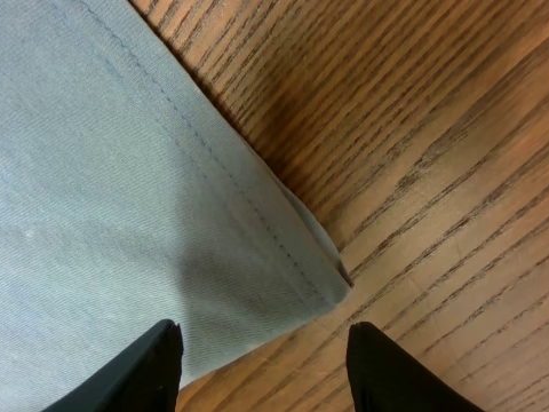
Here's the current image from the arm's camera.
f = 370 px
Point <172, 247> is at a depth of 12.2 cm.
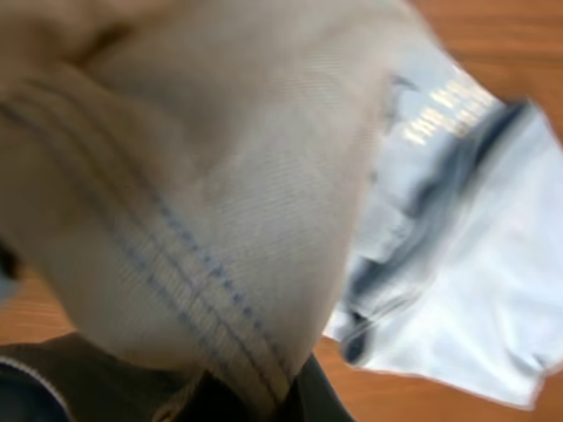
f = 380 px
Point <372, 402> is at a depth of 33.1 cm.
